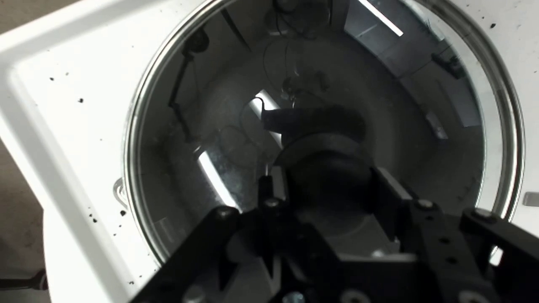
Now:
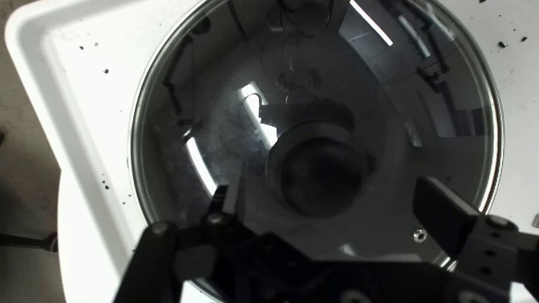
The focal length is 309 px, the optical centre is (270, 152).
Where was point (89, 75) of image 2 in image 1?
[63, 107]
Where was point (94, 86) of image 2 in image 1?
[69, 116]
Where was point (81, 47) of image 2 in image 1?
[52, 78]
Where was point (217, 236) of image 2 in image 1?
on the gripper
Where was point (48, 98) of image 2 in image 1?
[21, 135]
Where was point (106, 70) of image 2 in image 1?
[80, 100]
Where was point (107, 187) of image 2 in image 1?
[94, 220]
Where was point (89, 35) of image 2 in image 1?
[58, 65]
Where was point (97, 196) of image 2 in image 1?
[84, 230]
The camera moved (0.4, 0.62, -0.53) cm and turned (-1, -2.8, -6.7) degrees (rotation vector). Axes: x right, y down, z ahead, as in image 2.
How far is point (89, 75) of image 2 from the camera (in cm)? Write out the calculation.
In image 1: (63, 107)
Lens distortion: small
With the camera's turn undone = (63, 107) rotated by (1, 2.8, 6.7) degrees = (90, 81)
Shift in y = 81 - 75 = 6 px, too small to triangulate
Estimated depth ~ 30.9 cm
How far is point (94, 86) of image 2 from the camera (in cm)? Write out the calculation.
In image 1: (69, 116)
Lens distortion: small
With the camera's turn undone = (69, 116) rotated by (1, 2.8, 6.7) degrees = (95, 90)
Shift in y = 90 - 86 = 4 px, too small to triangulate
Estimated depth ~ 31.1 cm
